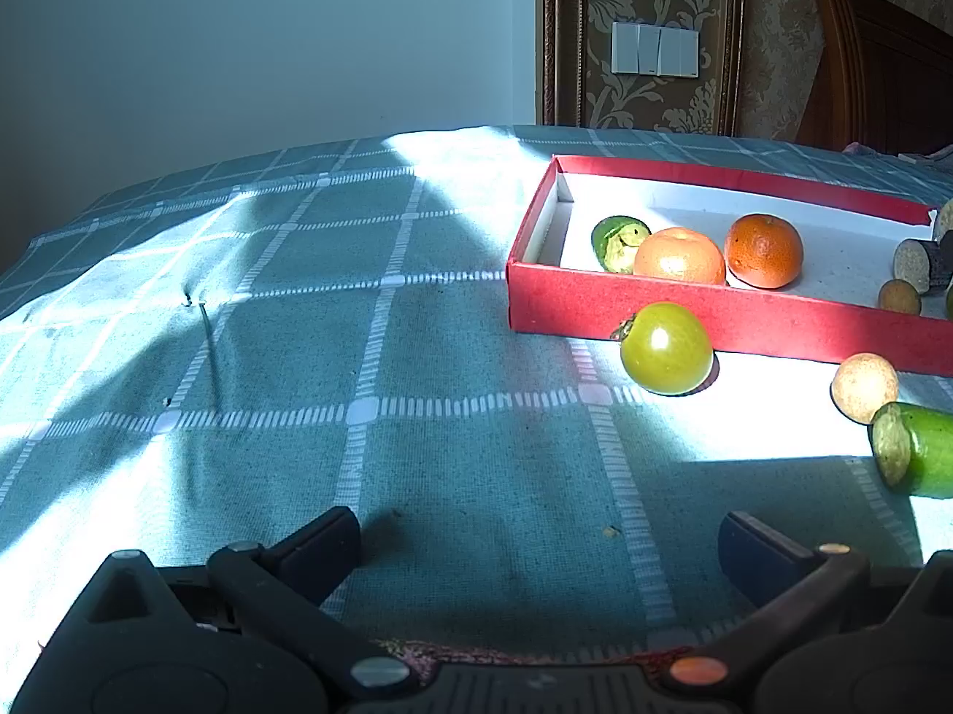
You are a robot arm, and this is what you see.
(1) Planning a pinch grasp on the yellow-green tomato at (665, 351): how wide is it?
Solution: Probably around 1.3 inches.
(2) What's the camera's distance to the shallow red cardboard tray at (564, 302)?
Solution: 8.8 inches, roughly.
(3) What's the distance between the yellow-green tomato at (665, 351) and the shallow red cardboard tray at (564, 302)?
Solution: roughly 2.1 inches
